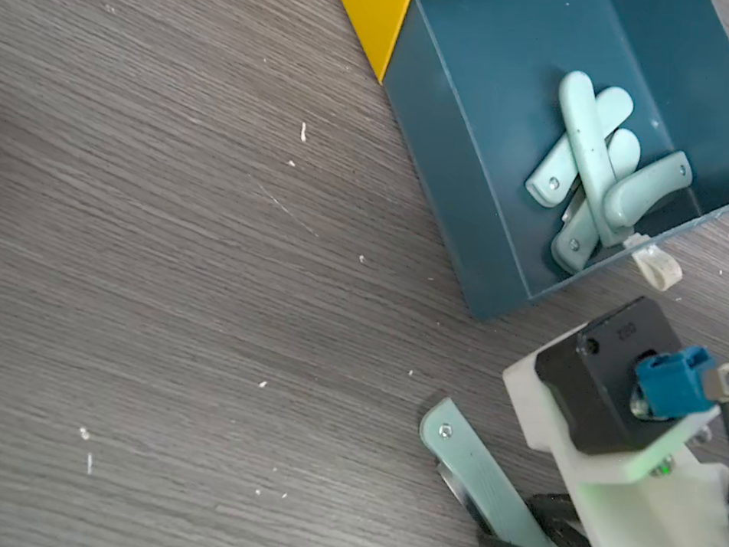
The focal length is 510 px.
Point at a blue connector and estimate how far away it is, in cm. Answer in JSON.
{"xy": [673, 383], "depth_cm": 13.3}
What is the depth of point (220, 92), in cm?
25.2
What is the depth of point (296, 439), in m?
0.225
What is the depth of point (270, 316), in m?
0.234
